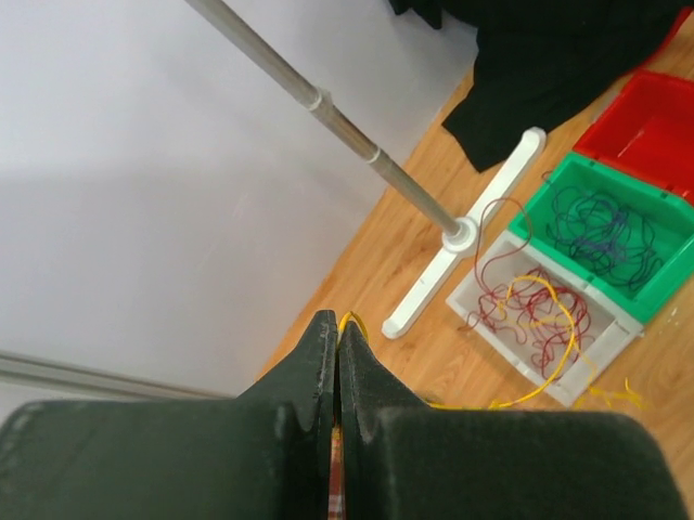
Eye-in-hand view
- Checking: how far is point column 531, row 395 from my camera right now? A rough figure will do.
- 56 centimetres
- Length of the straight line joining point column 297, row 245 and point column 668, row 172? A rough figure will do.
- 54 centimetres
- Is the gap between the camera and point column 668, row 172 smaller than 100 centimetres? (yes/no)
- yes
